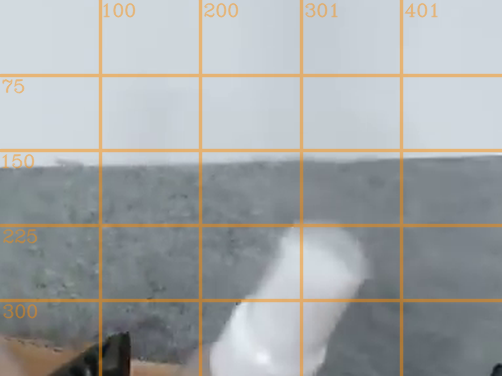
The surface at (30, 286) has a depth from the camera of 13.9 inches.
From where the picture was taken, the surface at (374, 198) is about 16.8 inches away.
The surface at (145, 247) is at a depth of 14.9 inches.
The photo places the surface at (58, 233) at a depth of 15.0 inches.
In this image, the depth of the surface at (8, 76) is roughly 14.5 inches.
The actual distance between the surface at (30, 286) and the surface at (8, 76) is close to 5.2 inches.
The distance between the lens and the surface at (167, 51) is 14.5 inches.
